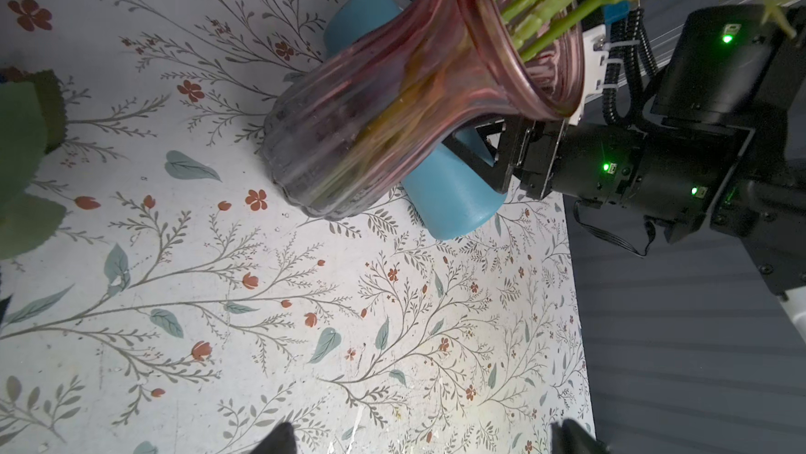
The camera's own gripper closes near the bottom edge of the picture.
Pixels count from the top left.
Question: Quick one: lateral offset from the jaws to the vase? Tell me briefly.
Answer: It comes to 0.2 inches right.

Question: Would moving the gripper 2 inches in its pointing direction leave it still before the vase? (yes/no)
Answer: yes

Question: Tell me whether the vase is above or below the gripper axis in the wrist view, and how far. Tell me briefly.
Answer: Looks like 3.8 inches up.

